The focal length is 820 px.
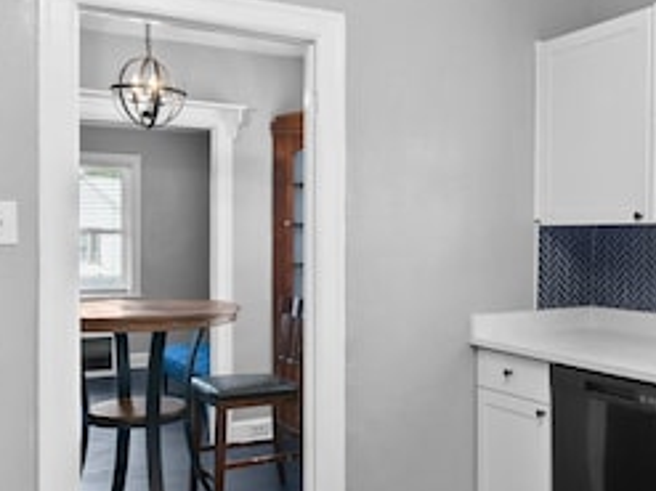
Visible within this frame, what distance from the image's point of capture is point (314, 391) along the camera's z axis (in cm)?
296

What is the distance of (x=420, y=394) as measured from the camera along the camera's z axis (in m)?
3.13

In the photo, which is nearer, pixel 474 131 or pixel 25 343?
pixel 25 343

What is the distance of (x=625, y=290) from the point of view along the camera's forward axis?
3265mm

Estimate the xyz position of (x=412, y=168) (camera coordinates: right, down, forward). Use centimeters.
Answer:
(34, -29, 311)

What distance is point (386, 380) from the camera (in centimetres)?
307

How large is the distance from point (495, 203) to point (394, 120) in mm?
560

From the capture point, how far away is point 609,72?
9.66ft

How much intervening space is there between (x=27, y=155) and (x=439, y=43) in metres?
1.51

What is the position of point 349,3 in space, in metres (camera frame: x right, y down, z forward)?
(0.09, -0.87, 2.99)

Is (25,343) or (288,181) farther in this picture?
(288,181)

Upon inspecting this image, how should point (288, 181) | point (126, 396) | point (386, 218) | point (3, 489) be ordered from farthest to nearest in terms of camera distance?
point (288, 181) → point (126, 396) → point (386, 218) → point (3, 489)

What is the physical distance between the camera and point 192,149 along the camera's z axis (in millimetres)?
7933

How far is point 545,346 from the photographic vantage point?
288cm

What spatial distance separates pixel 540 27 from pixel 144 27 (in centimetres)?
283

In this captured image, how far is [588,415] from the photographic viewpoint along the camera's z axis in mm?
2568

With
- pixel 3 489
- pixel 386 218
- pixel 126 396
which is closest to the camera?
pixel 3 489

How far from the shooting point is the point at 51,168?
2601mm

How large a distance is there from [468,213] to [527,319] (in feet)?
1.70

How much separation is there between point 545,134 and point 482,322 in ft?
2.72

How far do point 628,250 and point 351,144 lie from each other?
4.08 feet

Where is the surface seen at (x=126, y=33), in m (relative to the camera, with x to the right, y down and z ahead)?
(-1.25, -1.36, 5.56)

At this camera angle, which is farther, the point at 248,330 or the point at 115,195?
the point at 115,195
